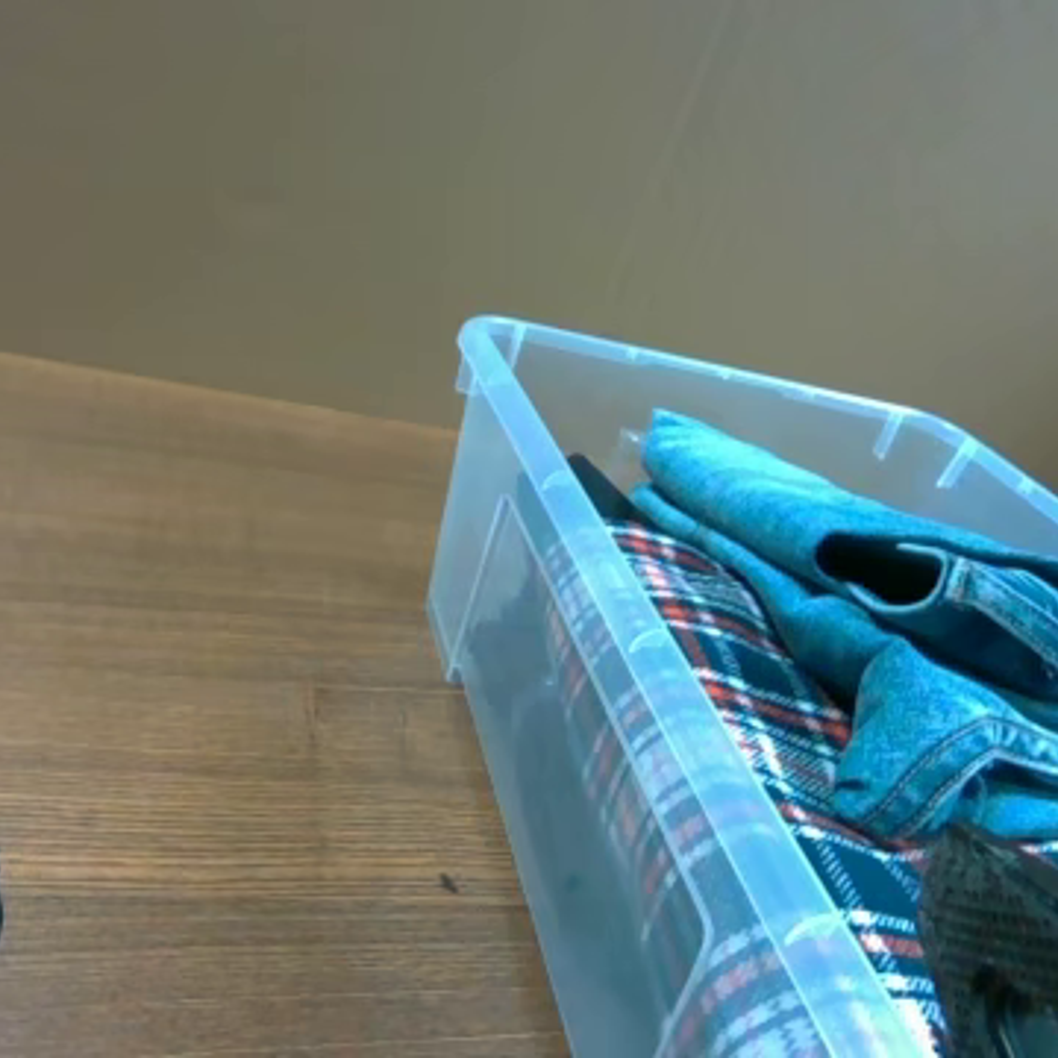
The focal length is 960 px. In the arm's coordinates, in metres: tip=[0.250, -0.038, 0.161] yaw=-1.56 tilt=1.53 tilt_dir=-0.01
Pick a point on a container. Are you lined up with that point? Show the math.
Container: pixel (656, 750)
Spot straight below the gripper: below the image
Error right in the image ~ 0.062 m
Error up in the image ~ 0.099 m
Image right, in the arm's axes = (cos(yaw), sin(yaw)) = (cos(-1.56), sin(-1.56)) = (0.011, -1.000)
Image up, in the arm's axes = (-sin(yaw), cos(yaw)) = (1.000, 0.011)
Move = error right * image right + error up * image up = 0.062 * (0.011, -1.000) + 0.099 * (1.000, 0.011) = (0.100, -0.061) m
Goal = tip + move = (0.250, -0.038) + (0.100, -0.061) = (0.350, -0.099) m
Length of the move = sqrt(0.100**2 + (-0.061)**2) = 0.117 m
Lined up (within 0.02 m)? 0.117 >= 0.02, so no
